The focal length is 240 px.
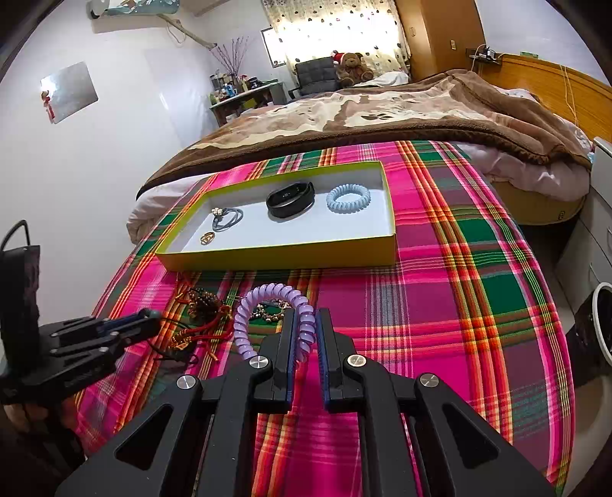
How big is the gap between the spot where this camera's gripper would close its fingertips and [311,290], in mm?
70

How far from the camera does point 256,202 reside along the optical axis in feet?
1.10

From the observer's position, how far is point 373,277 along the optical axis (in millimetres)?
191

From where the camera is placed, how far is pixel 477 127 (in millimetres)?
394

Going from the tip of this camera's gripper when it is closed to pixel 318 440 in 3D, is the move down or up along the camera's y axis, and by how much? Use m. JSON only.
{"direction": "down", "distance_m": 0.075}

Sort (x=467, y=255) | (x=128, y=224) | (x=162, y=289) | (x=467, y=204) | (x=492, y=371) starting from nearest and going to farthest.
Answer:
(x=492, y=371), (x=467, y=255), (x=467, y=204), (x=162, y=289), (x=128, y=224)

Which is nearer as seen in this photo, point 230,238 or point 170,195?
point 230,238

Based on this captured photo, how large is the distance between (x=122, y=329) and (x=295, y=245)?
16.7 cm

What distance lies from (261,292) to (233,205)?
0.824 ft

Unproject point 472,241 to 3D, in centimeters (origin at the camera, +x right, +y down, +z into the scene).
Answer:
(16.0, -1.5, 18.3)

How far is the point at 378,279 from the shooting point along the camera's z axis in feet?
0.62

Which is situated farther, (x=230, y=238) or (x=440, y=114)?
(x=440, y=114)

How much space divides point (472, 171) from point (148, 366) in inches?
18.27

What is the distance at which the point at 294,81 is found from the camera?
2111mm

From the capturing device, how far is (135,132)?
4.019ft

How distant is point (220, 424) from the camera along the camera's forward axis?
0.05 metres

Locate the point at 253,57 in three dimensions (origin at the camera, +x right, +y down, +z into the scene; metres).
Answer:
(-0.579, -2.268, 1.912)

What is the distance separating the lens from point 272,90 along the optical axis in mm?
1902

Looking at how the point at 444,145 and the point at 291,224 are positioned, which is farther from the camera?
the point at 444,145

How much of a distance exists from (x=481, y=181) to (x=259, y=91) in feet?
8.49

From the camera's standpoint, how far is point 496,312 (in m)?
0.13

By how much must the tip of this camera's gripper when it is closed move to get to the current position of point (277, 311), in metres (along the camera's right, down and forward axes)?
(-0.024, 0.009, 0.064)

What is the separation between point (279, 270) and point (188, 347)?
0.12m

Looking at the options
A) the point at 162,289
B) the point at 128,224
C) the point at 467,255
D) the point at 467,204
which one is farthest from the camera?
the point at 128,224

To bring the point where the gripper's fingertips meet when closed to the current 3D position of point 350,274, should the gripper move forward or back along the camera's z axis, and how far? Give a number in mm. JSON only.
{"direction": "forward", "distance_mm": 71}

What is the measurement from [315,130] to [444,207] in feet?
2.02

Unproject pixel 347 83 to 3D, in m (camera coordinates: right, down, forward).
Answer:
(0.433, -1.735, 1.873)
